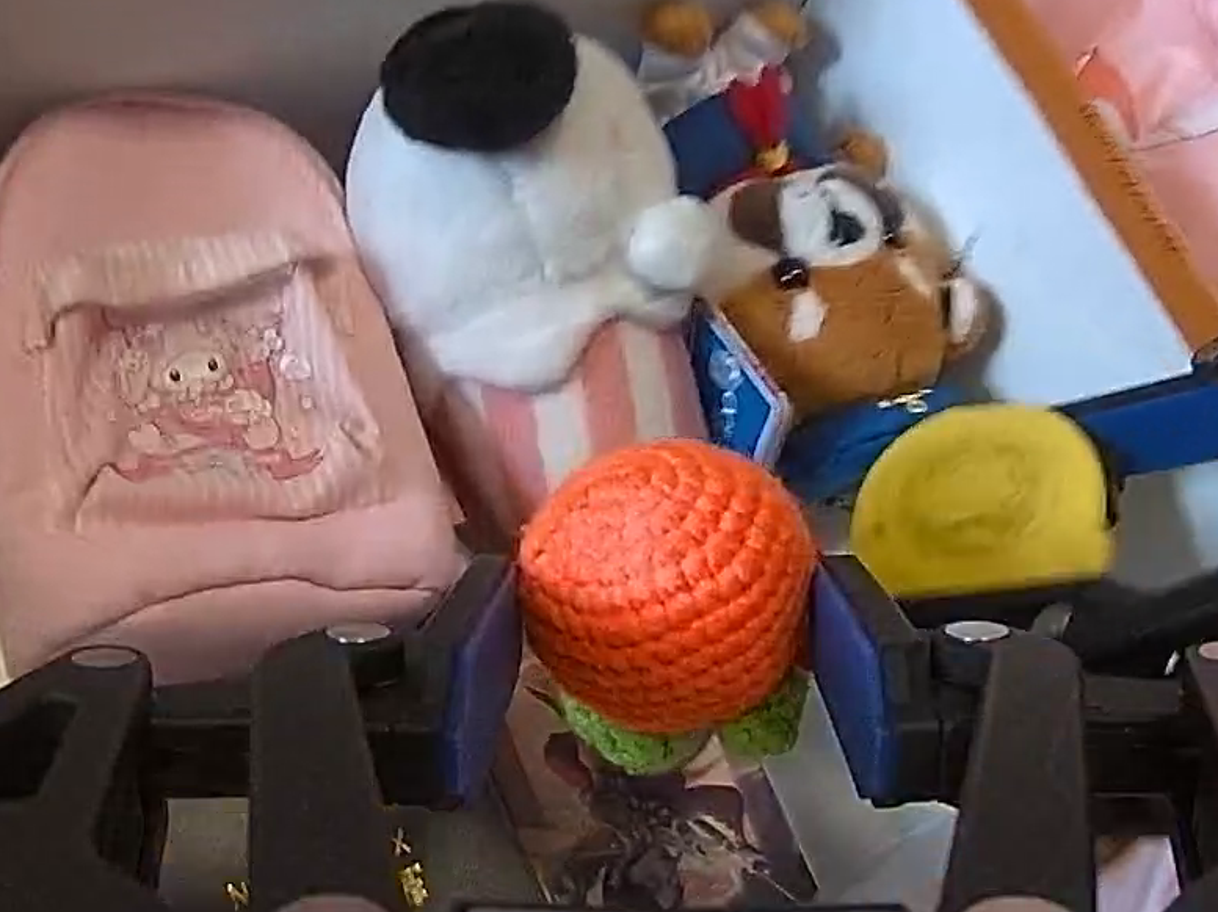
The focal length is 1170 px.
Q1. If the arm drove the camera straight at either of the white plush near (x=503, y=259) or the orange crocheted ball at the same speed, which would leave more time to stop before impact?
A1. the white plush

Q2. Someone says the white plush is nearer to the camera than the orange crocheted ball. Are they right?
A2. no

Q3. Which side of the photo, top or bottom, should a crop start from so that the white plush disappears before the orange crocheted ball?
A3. top

